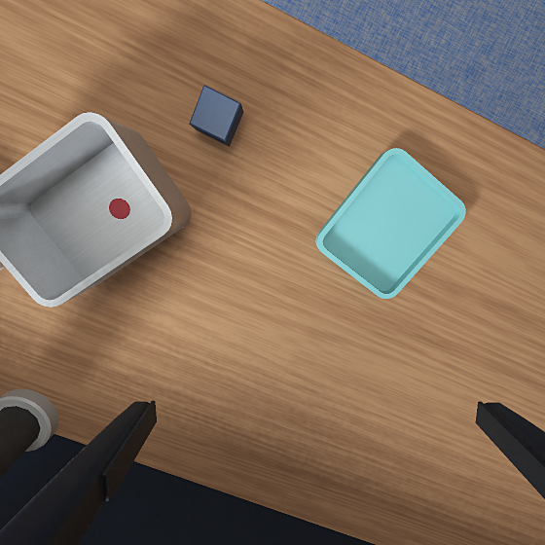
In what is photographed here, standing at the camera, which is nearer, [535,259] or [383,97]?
[383,97]

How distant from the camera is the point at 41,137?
384 millimetres

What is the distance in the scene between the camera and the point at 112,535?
0.544 meters

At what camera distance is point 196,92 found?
375 mm

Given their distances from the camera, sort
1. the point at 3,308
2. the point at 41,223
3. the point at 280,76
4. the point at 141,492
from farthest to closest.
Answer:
the point at 141,492 > the point at 3,308 > the point at 41,223 > the point at 280,76

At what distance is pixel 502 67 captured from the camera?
3.395 feet

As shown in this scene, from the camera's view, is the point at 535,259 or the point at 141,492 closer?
the point at 535,259

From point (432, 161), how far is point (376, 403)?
1.104 feet

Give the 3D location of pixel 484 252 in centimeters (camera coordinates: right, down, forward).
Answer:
(27.3, -2.6, 42.4)

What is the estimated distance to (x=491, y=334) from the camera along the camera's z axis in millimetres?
451

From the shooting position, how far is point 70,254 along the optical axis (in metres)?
0.415

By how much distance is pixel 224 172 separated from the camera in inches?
15.60

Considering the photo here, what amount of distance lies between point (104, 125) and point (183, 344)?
278 mm

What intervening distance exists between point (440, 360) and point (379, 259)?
0.176 m

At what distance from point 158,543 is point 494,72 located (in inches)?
58.92

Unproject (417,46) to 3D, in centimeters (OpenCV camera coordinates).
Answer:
(45.1, -70.2, 101.8)

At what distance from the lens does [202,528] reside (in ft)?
2.020

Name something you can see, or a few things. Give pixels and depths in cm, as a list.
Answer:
- tray (390,223): 41.0 cm
- bin (74,208): 40.1 cm
- coin (119,208): 40.0 cm
- cube (216,115): 34.3 cm
